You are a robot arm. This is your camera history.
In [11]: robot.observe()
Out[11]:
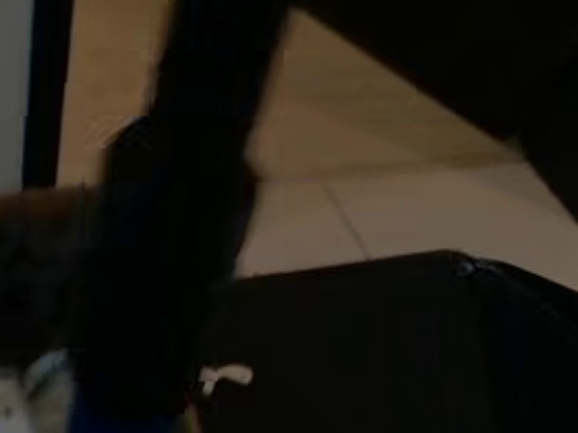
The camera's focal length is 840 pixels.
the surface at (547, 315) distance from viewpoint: 0.10m
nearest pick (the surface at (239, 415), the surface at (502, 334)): The surface at (502, 334)
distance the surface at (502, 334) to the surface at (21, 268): 0.60m
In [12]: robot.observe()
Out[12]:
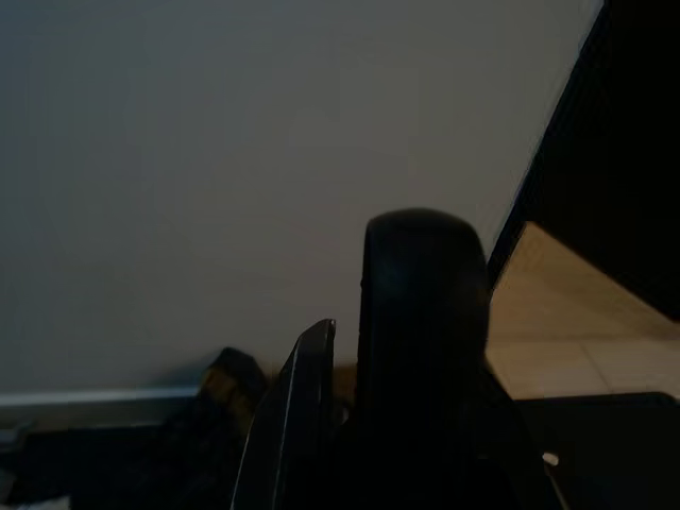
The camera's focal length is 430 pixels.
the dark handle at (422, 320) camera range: 0.06m
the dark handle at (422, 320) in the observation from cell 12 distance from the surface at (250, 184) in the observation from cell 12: 0.38m
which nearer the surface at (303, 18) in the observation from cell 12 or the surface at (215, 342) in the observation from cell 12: The surface at (303, 18) in the observation from cell 12
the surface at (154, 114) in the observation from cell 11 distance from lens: 0.10m
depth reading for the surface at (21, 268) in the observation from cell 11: 0.66m
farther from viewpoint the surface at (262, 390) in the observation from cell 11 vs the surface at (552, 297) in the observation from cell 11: The surface at (262, 390) in the observation from cell 11
